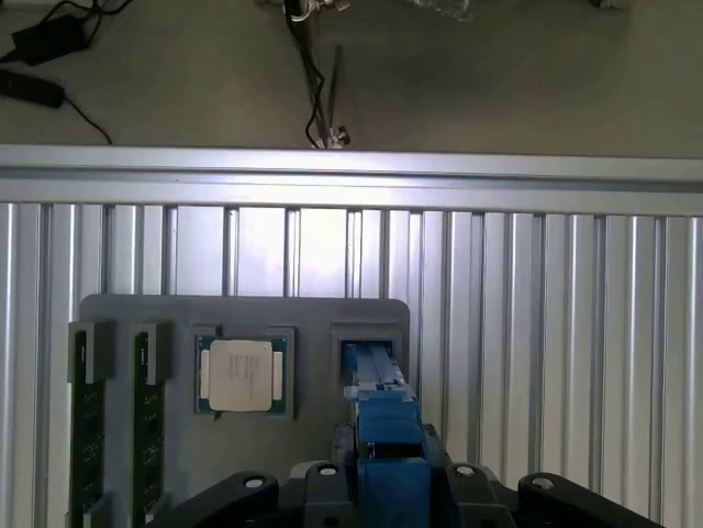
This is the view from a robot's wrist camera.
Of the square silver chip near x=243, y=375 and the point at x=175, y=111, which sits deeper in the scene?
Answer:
point at x=175, y=111
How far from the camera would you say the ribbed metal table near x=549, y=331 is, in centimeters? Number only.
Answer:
27.7
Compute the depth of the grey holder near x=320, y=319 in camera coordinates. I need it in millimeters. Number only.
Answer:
267
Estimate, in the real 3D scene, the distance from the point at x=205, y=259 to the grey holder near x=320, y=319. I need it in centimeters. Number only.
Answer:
8.3
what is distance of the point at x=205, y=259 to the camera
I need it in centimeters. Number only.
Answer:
27.4
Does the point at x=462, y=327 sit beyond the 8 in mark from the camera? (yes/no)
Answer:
Yes.
